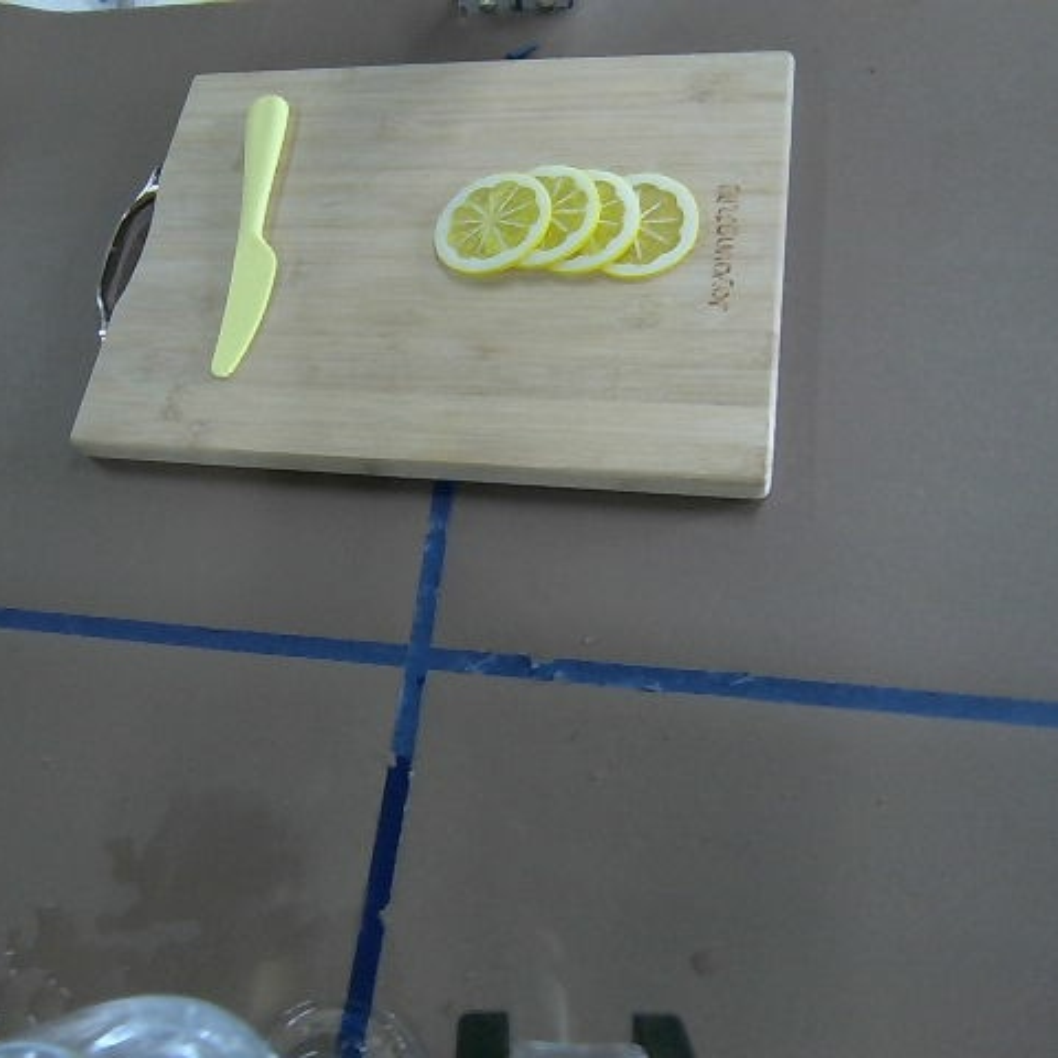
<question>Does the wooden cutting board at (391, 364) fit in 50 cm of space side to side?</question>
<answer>yep</answer>
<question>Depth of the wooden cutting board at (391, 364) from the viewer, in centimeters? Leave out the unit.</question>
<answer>47.9</answer>
